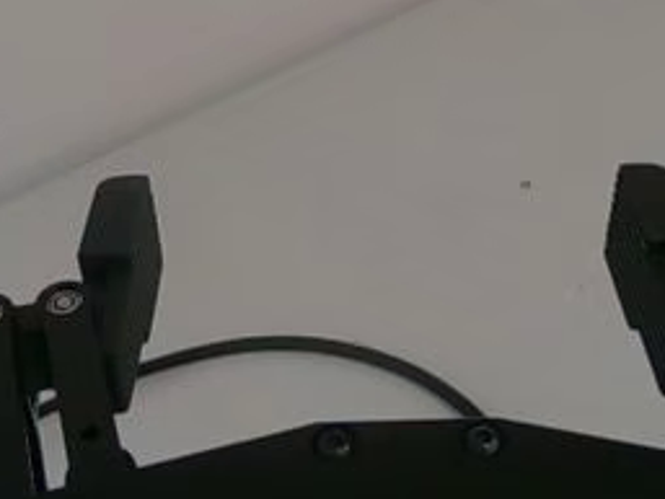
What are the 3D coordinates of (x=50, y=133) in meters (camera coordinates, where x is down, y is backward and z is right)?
(-0.059, -0.510, -0.141)

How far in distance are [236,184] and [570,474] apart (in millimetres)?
364

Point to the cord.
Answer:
[280, 345]

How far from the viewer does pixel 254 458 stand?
0.12m

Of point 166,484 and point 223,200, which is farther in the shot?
point 223,200

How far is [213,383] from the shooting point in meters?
0.38

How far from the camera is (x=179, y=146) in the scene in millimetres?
498

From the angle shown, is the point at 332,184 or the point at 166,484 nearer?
the point at 166,484

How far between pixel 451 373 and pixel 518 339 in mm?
28

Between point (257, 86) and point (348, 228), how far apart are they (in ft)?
0.52

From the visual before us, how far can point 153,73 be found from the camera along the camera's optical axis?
0.52 meters

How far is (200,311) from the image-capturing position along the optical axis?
16.09 inches

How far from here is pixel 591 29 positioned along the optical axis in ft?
1.79

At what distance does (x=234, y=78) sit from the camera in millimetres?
554

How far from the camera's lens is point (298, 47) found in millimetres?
566

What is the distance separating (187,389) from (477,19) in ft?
0.97

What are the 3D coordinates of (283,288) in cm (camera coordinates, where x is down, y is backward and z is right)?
(1.5, -41.0, -1.9)
